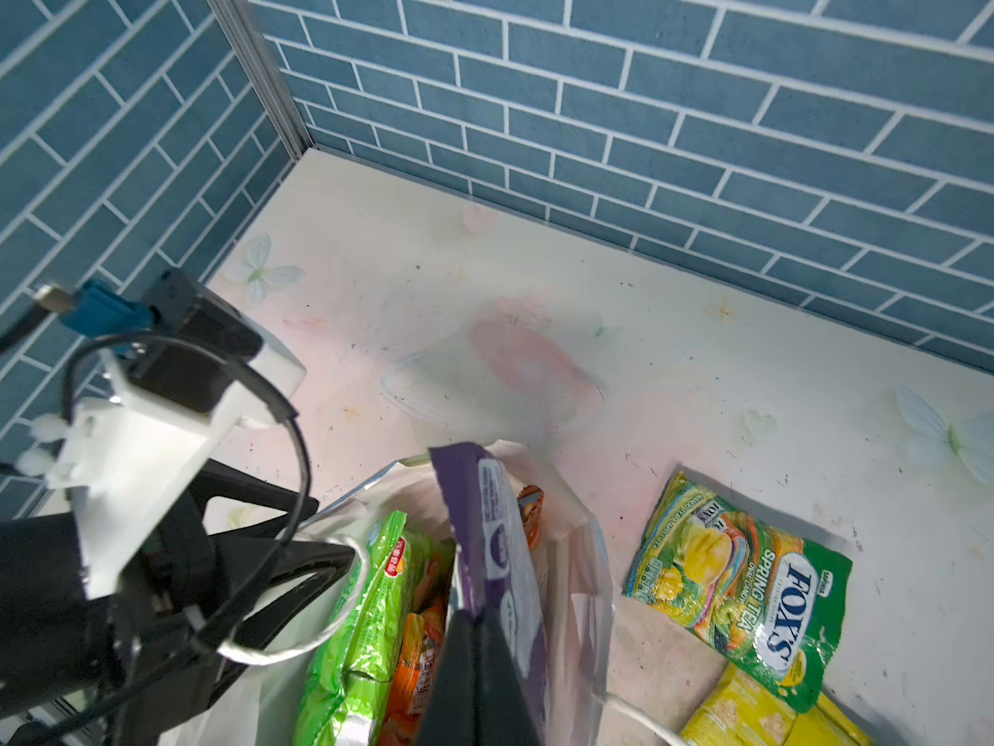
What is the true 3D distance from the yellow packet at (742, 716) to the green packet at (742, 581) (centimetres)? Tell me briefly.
I get 10.0 cm.

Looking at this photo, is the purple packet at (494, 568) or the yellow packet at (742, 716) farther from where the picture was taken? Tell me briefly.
The yellow packet is farther.

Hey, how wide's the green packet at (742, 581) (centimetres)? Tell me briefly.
I'd say 11.7 cm.

